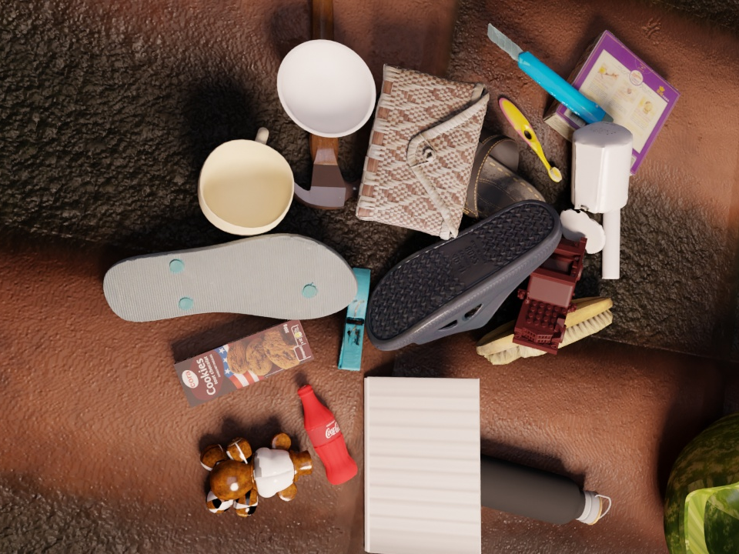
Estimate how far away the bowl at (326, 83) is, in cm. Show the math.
Edges: (276, 88), (376, 88)
Real size: about 11.3 cm
Size in the image = 376 - 276 = 100 px
Focal length: about 710 px
Depth = focal length * real size / size in the image = 710 * 11.3 / 100 = 80.2 cm
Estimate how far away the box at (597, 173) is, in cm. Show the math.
Edges: (602, 121), (600, 214)
Real size: about 12.1 cm
Size in the image = sqrt((602 - 600)^2 + (214 - 121)^2) = 93 px
Depth = focal length * real size / size in the image = 710 * 12.1 / 93 = 92.4 cm
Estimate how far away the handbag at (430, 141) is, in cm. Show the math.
Edges: (437, 77), (406, 229)
Real size: about 18.0 cm
Size in the image = sqrt((437 - 406)^2 + (229 - 77)^2) = 155 px
Depth = focal length * real size / size in the image = 710 * 18.0 / 155 = 82.5 cm
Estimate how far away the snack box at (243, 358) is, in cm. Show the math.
Edges: (181, 385), (306, 337)
Real size: about 15.2 cm
Size in the image = sqrt((306 - 181)^2 + (385 - 337)^2) = 134 px
Depth = focal length * real size / size in the image = 710 * 15.2 / 134 = 80.5 cm
